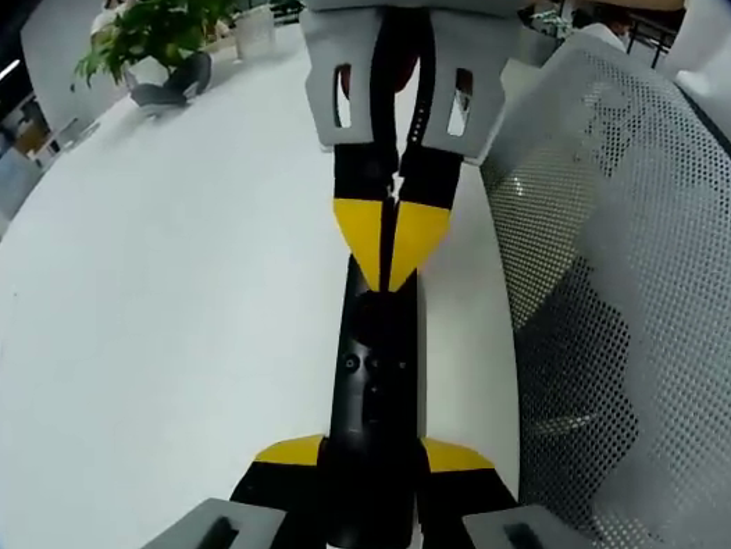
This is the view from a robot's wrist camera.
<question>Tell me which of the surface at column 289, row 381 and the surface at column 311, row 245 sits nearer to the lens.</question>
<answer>the surface at column 289, row 381</answer>
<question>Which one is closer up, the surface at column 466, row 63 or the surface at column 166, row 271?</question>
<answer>the surface at column 466, row 63</answer>
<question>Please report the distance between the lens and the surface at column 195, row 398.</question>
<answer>13.8cm</answer>
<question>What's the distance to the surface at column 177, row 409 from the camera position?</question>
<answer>13.4cm</answer>
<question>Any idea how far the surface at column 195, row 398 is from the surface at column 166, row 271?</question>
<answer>10.4cm</answer>
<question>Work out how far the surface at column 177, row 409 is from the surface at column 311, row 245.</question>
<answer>13.7cm</answer>
